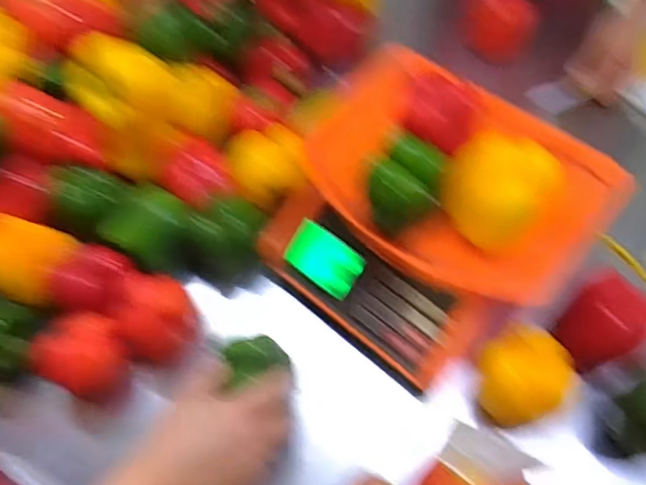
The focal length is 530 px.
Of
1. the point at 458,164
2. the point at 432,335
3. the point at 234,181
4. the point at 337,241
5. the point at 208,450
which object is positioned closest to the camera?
the point at 208,450

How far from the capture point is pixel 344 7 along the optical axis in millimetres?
769

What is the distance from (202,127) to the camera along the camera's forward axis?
68.7 centimetres

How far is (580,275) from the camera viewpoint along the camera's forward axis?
52.3 cm

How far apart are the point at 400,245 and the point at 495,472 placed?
26.0cm

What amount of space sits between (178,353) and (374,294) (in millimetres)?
217

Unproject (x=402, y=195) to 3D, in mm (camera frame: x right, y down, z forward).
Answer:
(68, -39, 446)

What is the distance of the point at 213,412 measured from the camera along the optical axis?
0.402m

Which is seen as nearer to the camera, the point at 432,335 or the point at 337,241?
the point at 432,335

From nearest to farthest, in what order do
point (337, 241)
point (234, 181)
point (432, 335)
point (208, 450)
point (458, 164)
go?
point (208, 450) < point (458, 164) < point (432, 335) < point (337, 241) < point (234, 181)

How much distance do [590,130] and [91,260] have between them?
66.5 centimetres

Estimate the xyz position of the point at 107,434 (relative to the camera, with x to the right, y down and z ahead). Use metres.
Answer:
(-0.222, 0.199, 0.546)

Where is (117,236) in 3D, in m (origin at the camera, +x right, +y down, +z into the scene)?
(-0.220, -0.006, 0.578)

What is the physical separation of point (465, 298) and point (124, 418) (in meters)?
0.372

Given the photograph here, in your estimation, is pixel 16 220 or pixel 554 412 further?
pixel 16 220

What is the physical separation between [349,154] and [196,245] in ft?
0.628

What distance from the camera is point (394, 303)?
52.9 centimetres

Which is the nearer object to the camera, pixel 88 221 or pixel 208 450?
pixel 208 450

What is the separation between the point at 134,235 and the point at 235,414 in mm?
266

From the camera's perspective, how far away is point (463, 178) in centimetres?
46.1

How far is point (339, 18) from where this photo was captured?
765 mm

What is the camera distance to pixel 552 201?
0.465m

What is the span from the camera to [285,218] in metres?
0.587
